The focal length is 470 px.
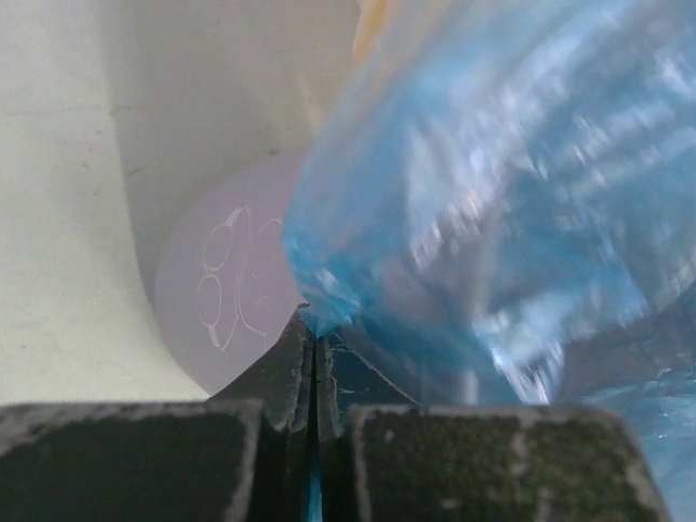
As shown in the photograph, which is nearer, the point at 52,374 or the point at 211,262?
the point at 52,374

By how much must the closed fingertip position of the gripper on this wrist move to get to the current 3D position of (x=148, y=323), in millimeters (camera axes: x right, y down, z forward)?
(-143, 30, 201)

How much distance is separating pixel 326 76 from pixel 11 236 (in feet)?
1.016

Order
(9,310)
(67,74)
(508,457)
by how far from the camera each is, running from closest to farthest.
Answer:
1. (508,457)
2. (9,310)
3. (67,74)

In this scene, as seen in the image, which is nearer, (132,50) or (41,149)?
(41,149)

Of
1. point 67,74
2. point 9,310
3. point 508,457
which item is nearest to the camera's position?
point 508,457

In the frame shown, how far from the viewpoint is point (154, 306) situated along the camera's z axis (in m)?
0.354

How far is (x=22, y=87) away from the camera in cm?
31.6

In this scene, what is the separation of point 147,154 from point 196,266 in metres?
0.096

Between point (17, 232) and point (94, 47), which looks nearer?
point (17, 232)

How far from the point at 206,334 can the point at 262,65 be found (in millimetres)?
247

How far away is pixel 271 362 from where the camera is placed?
0.097m

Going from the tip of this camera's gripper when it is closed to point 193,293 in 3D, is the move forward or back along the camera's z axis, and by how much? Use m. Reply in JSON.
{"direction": "forward", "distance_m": 0.222}

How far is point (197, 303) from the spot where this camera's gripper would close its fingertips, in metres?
0.251

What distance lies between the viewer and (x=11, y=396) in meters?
0.296

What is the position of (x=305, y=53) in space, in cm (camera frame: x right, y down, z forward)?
(-4.2, -20.1, 45.0)

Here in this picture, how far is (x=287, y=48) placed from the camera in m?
0.441

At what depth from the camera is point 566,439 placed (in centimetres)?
3.4

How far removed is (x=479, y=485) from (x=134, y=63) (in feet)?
1.351

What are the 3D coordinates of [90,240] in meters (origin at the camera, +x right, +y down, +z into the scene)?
(-0.189, -0.015, 0.332)

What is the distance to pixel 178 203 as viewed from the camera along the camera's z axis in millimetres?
371

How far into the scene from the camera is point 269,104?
1.393 ft

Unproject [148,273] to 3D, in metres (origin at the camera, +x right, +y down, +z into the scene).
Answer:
(-0.155, 0.010, 0.353)

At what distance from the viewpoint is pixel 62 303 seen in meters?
0.318

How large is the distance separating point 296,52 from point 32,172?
25.6cm

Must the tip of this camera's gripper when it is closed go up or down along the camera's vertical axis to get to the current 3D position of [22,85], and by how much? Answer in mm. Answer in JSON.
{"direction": "up", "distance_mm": 143}

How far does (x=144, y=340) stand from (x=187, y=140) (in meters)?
0.165
